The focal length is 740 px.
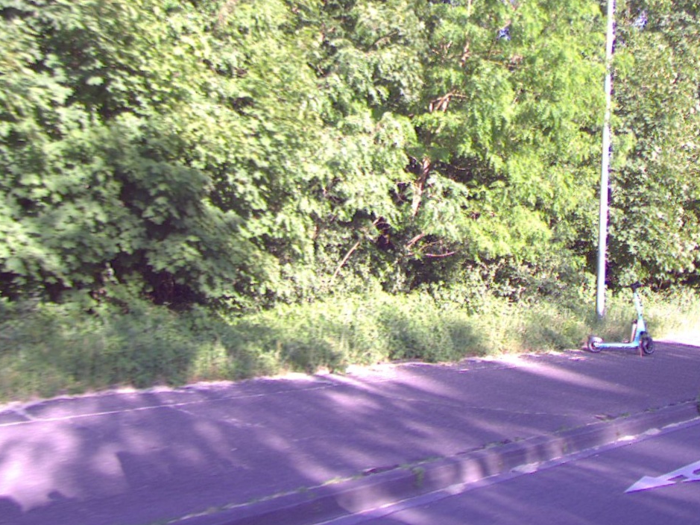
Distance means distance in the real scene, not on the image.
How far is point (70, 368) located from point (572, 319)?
9149 millimetres

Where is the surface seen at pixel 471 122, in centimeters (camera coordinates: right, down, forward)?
(185, -208, 1165)

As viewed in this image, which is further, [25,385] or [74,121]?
[74,121]

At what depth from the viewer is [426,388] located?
8685 millimetres

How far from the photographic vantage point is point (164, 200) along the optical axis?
837 centimetres

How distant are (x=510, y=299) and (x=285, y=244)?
474 cm

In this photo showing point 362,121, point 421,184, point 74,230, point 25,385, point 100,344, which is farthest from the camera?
point 421,184

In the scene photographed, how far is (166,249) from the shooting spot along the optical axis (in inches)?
354

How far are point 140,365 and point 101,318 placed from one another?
2.04 m

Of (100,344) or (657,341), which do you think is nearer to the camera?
(100,344)

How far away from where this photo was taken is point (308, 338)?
9.54 m

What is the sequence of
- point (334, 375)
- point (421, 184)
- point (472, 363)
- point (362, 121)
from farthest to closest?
1. point (421, 184)
2. point (362, 121)
3. point (472, 363)
4. point (334, 375)

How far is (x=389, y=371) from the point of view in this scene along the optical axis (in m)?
9.60

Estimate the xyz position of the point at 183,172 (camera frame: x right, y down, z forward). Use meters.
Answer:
(-1.89, -0.98, 8.29)

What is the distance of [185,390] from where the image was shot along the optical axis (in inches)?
299

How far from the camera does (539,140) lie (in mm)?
14244

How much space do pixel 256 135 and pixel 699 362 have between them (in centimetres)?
804

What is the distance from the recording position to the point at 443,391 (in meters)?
8.60

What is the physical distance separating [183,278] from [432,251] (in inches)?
319

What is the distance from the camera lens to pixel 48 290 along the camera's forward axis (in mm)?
10148

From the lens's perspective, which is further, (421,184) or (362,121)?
(421,184)

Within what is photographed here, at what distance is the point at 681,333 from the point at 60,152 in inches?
536

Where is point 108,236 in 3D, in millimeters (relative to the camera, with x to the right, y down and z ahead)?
(-2888, -302, 8662)
